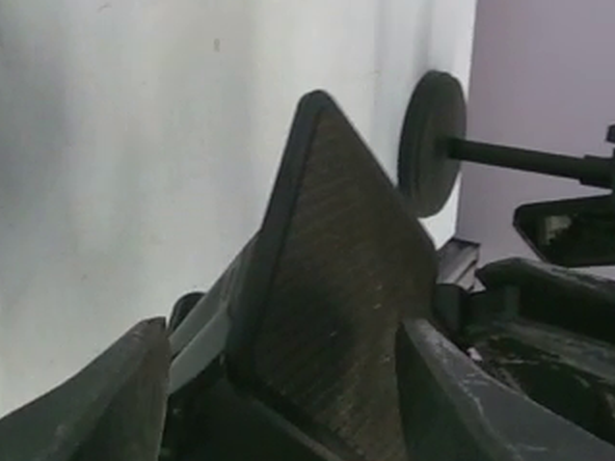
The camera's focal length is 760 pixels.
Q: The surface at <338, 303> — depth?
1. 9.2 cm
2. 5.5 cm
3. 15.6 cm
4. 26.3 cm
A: 3
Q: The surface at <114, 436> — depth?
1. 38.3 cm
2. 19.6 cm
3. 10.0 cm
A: 3
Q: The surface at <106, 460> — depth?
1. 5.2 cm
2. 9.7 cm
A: 2
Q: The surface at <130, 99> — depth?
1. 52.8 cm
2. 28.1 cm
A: 2
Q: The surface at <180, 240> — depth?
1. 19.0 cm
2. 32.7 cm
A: 2
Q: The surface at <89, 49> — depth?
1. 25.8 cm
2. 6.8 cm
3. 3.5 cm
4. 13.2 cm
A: 1
